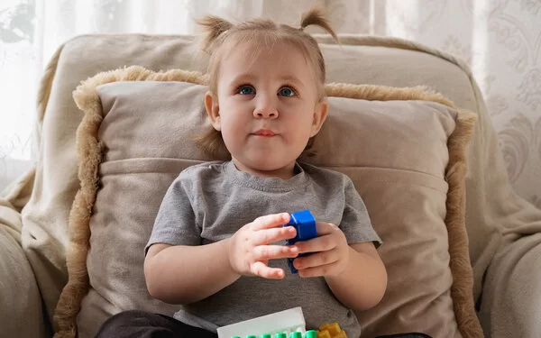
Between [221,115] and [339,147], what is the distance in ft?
0.79

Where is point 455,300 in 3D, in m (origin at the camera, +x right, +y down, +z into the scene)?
(0.33, 0.24, 1.25)

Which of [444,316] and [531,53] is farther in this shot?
[531,53]

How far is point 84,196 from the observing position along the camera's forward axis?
4.03 ft

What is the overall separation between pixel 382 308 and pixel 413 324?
2.2 inches

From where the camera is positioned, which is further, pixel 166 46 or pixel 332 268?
pixel 166 46

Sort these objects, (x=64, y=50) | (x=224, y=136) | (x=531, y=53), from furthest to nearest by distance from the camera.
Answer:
1. (x=531, y=53)
2. (x=64, y=50)
3. (x=224, y=136)

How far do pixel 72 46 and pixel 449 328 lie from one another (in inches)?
35.4

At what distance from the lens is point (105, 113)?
127cm

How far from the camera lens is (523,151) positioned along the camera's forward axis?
1742 mm

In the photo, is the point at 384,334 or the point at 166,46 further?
the point at 166,46

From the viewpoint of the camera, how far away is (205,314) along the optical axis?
3.51ft

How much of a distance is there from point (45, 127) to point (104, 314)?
392 mm

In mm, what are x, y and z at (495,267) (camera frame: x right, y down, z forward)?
(421, 184, 1303)

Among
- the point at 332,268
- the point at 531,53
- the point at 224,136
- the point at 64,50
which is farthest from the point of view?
the point at 531,53

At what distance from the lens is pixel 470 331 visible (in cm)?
122

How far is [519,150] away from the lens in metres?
1.74

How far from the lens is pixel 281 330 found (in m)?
0.94

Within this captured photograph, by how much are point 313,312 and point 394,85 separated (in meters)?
0.55

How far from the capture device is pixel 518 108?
173cm

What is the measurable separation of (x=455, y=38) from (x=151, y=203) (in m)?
0.97

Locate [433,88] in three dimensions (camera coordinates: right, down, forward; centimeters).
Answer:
(33, -16, 142)

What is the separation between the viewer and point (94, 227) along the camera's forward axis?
121 centimetres
